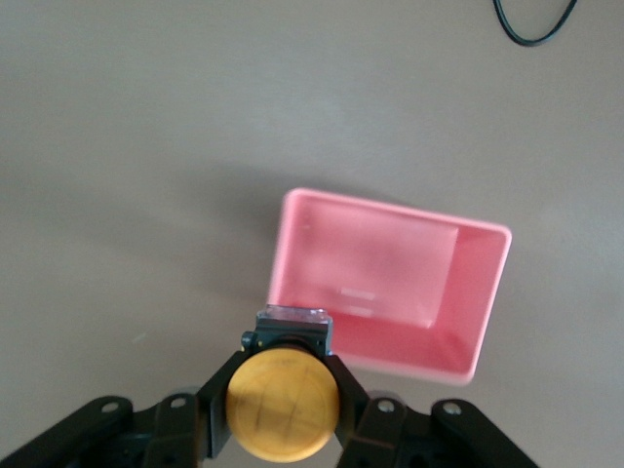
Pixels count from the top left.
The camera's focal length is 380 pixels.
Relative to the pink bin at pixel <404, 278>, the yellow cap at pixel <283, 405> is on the left in the image.
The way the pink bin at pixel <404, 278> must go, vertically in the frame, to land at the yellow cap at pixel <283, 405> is down.
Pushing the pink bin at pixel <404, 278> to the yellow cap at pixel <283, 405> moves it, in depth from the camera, closer
